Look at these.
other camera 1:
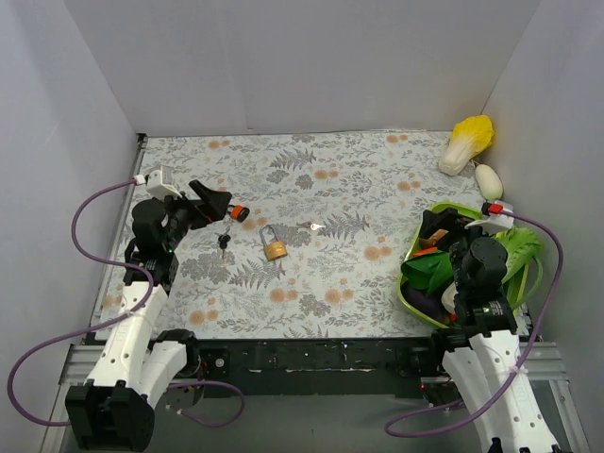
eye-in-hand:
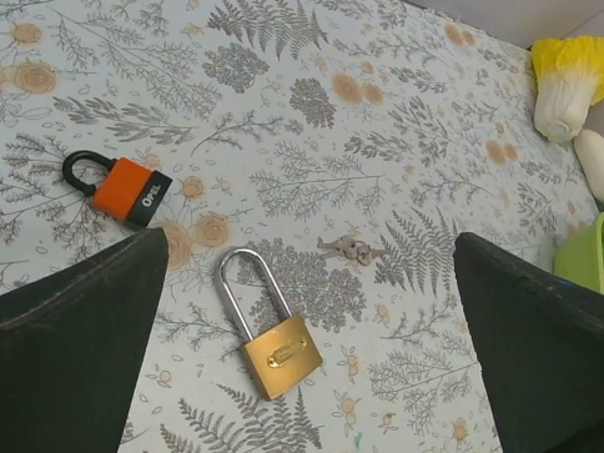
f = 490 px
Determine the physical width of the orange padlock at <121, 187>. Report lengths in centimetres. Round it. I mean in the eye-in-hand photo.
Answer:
4
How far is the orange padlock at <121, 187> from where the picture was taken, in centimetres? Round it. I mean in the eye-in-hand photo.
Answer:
35
